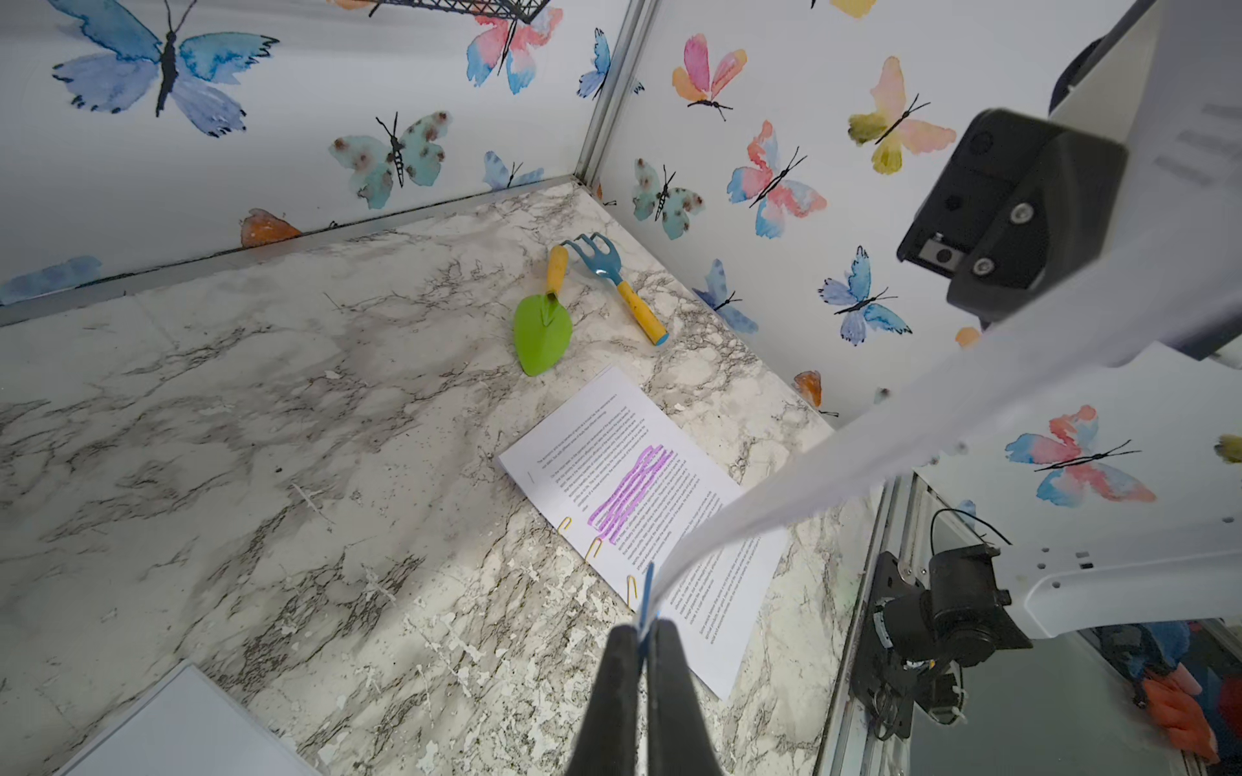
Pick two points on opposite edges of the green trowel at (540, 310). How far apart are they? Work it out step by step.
True size ≈ 6.1 cm
Opposite edges: (515, 312), (565, 309)
Size in pixels = sqrt((565 - 515)^2 + (312 - 309)^2) = 50 px
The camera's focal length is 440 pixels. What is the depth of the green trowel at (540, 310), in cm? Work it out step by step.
Distance from the camera = focal length * true size / size in pixels = 440 * 6.1 / 50 = 53.7 cm
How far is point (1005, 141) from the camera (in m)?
0.163
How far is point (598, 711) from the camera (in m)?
0.068
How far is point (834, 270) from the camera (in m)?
0.677
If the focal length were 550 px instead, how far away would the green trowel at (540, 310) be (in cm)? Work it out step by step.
Distance from the camera = focal length * true size / size in pixels = 550 * 6.1 / 50 = 67.1 cm
